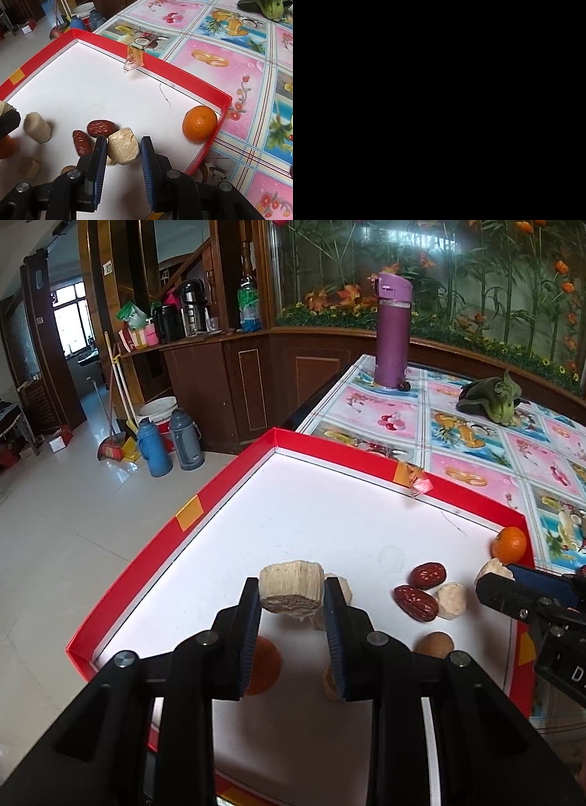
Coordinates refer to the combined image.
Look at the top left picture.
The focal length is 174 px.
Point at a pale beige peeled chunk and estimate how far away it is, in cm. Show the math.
Pixel: (123, 149)
Endpoints: (114, 132), (129, 162)
Apparent size = √((129 - 114)² + (162 - 132)²) = 34 px
Physical size ≈ 2.4 cm
Distance = focal length × physical size / apparent size = 174 × 2.4 / 34 = 12.3 cm
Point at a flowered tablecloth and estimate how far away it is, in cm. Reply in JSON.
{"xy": [224, 40], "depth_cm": 22.1}
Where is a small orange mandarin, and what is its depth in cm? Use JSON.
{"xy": [5, 147], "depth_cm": 15.3}
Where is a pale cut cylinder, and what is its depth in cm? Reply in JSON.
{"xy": [37, 127], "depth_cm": 15.4}
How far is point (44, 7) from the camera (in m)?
3.136
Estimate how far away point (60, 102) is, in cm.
20.3
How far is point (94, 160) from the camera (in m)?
0.090
